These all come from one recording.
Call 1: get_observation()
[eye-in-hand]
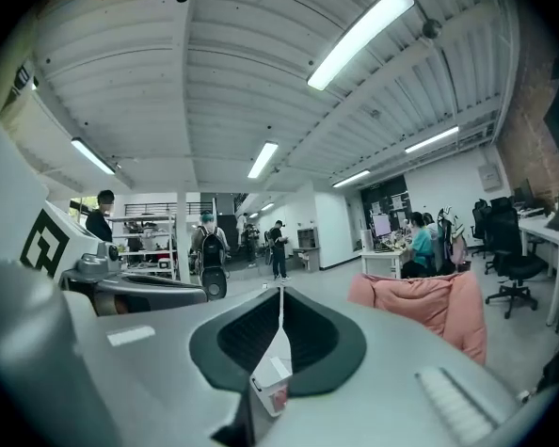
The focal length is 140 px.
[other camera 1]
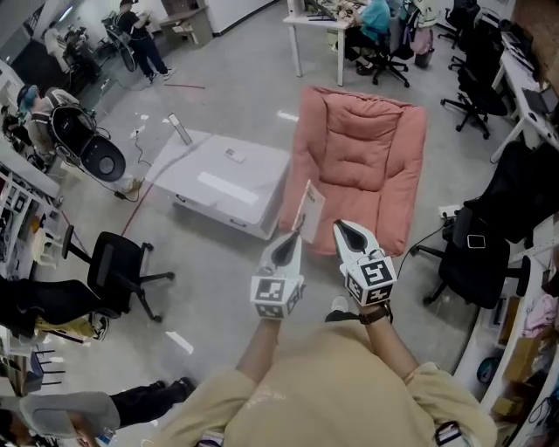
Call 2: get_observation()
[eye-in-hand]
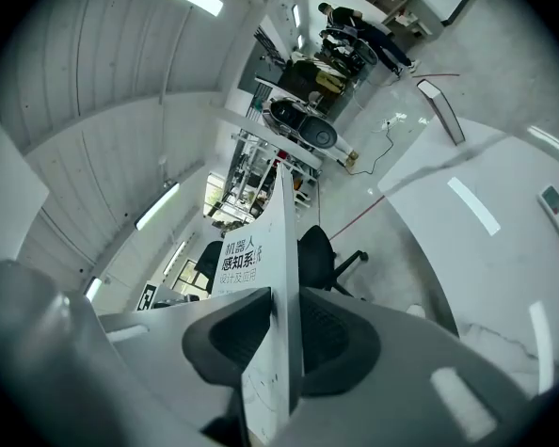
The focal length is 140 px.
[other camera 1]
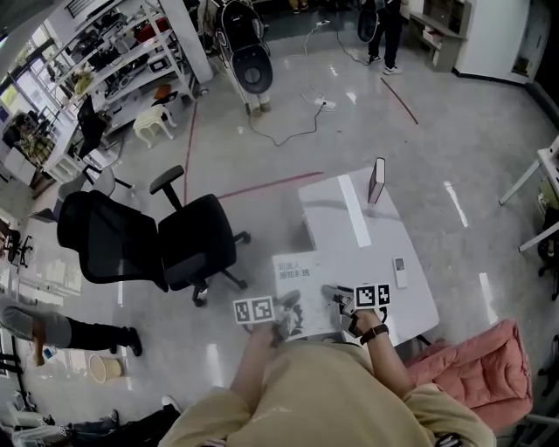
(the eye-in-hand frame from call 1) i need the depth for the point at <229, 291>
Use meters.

Approximately 3.03 meters

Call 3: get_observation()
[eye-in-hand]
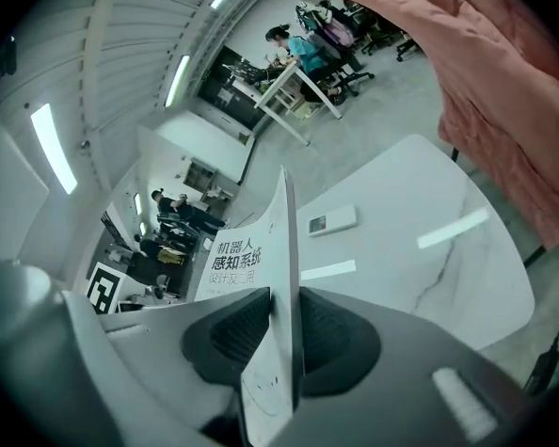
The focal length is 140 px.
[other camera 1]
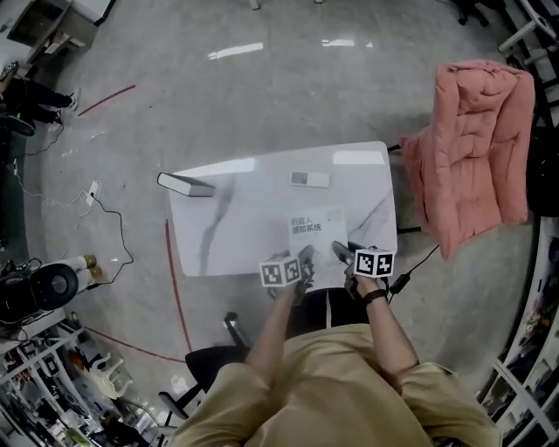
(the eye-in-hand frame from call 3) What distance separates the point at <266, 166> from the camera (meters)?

Approximately 2.44 meters

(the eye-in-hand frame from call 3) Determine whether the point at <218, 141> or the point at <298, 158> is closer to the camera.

The point at <298, 158>

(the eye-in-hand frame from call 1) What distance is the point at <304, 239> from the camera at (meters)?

Approximately 4.49 meters

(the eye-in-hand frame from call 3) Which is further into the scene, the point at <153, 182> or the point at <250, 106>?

The point at <250, 106>

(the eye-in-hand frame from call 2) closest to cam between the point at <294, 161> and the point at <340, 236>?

The point at <340, 236>

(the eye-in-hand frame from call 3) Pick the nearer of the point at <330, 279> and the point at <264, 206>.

The point at <330, 279>

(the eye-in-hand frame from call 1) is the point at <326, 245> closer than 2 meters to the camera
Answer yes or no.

No

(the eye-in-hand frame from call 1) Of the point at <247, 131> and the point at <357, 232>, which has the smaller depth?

The point at <247, 131>

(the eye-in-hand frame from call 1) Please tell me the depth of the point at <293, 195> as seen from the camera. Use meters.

Approximately 5.00 meters

